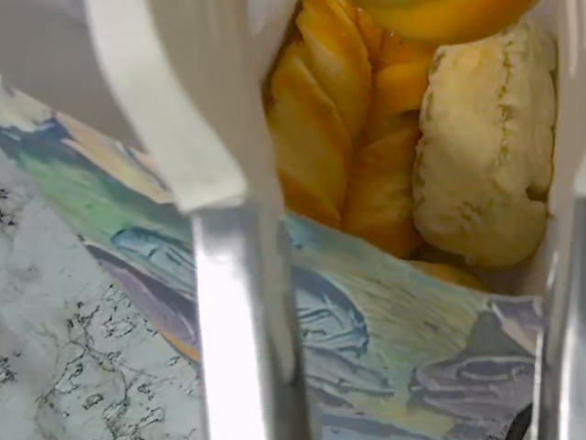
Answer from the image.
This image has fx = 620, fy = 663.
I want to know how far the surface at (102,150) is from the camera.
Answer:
112 mm
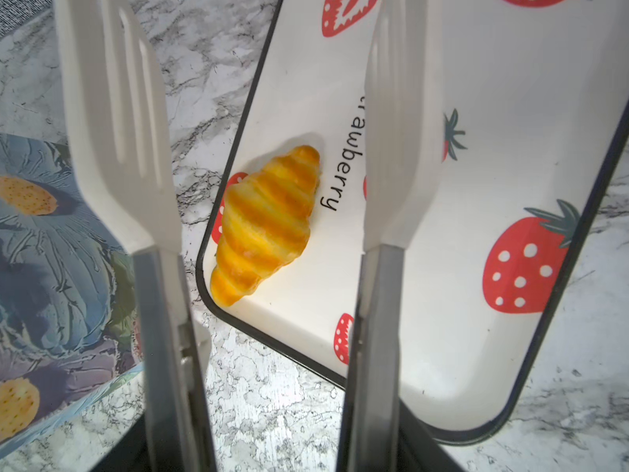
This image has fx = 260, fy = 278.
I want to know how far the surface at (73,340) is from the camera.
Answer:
151 mm
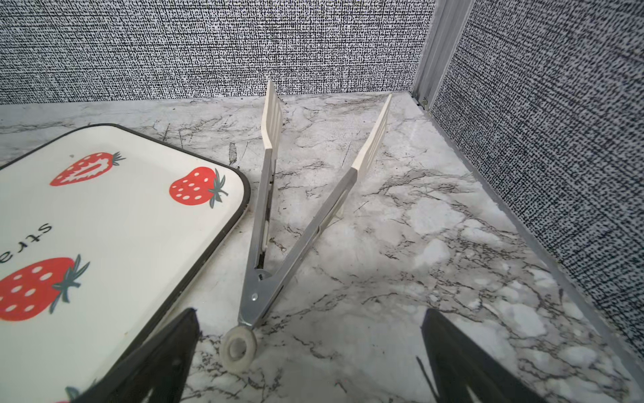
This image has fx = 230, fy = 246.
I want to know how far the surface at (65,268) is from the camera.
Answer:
184 mm
